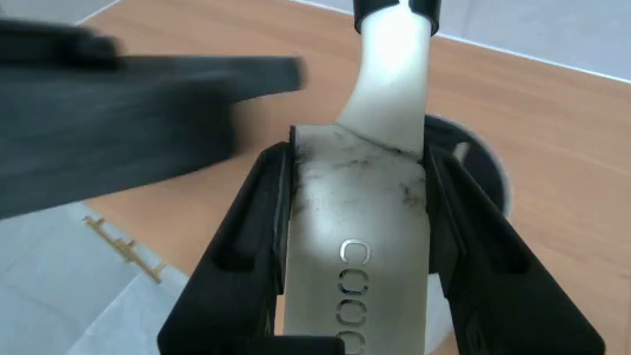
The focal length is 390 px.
depth of the spot at pixel (343, 56) ... 70.6 cm.
depth of the spot at pixel (81, 276) ... 112.6 cm.
depth of the spot at pixel (565, 30) ... 56.6 cm.
depth of the spot at pixel (629, 257) ... 40.2 cm.
depth of the spot at pixel (495, 112) ... 56.0 cm.
depth of the spot at pixel (590, 105) ... 54.7 cm.
